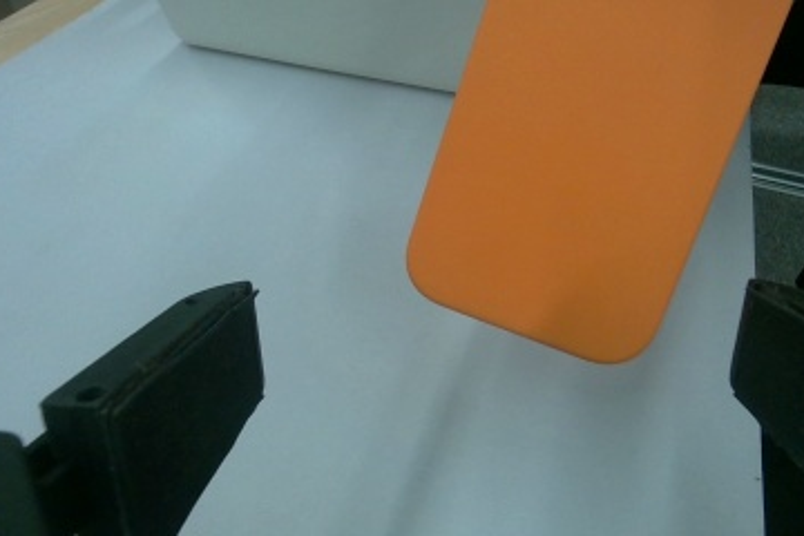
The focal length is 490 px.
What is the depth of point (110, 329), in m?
0.219
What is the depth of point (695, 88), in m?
0.124
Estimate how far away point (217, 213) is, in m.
0.261
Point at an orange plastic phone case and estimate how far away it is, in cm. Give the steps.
Location: (606, 90)
Edges: (458, 94), (714, 189)
Apparent size = sqrt((714 - 458)**2 + (189 - 94)**2) = 273 px
Physical size ~ 7.3 cm
Distance from the camera = focal length * physical size / apparent size = 490 * 7.3 / 273 = 13.1 cm
